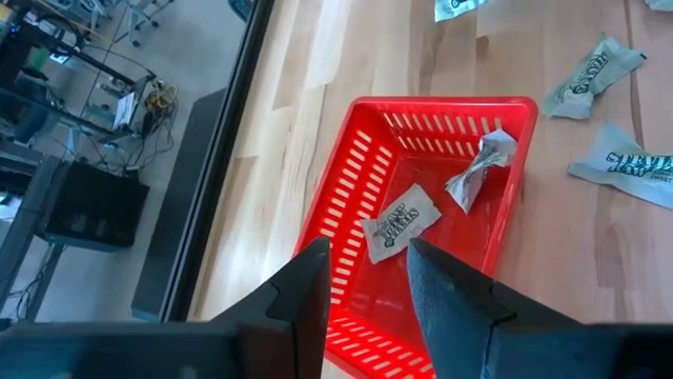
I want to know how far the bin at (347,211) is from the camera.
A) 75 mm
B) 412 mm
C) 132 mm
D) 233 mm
D)
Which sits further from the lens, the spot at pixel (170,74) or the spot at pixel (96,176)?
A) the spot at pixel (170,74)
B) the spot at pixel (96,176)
A)
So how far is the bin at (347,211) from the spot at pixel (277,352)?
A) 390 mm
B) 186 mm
B)
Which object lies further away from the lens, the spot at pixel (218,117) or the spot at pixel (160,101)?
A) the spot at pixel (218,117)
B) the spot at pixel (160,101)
B)
